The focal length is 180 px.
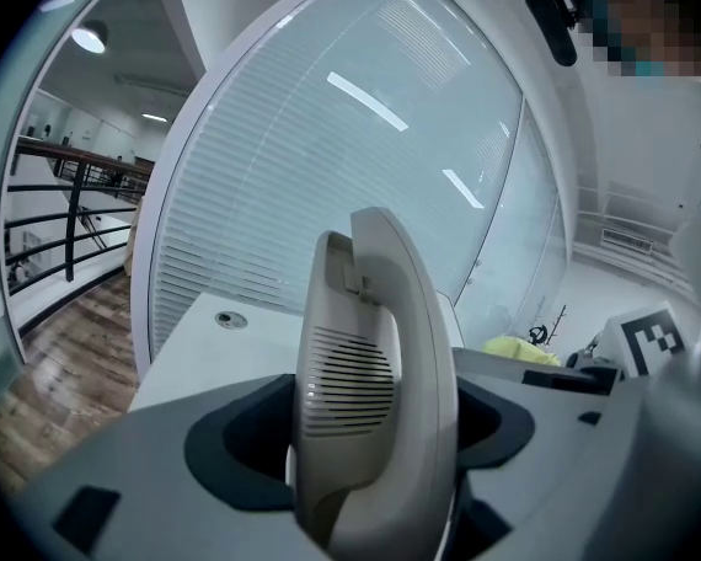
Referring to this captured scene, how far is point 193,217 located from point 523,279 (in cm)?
182.0

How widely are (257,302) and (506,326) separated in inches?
66.83

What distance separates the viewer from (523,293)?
3.827ft

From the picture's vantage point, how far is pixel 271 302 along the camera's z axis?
47.6 centimetres

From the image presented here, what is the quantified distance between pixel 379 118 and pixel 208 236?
53.1 centimetres

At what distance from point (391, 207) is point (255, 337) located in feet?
1.58

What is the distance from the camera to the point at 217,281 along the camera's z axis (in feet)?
1.33

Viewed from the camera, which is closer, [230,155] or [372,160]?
[230,155]

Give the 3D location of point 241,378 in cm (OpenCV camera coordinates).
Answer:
(-15.9, 14.2, 23.2)

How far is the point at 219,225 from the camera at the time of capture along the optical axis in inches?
14.53

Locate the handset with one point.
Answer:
(423, 391)

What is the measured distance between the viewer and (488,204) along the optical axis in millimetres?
662

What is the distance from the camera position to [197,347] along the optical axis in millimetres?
237

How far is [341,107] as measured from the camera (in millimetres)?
367

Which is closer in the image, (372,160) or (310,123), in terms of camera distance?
(310,123)

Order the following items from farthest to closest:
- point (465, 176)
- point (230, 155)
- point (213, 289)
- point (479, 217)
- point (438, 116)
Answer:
point (479, 217) > point (465, 176) > point (438, 116) > point (213, 289) > point (230, 155)

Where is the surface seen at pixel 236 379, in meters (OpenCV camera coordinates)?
(-0.163, 0.141, 0.226)

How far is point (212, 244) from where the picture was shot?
0.38 m
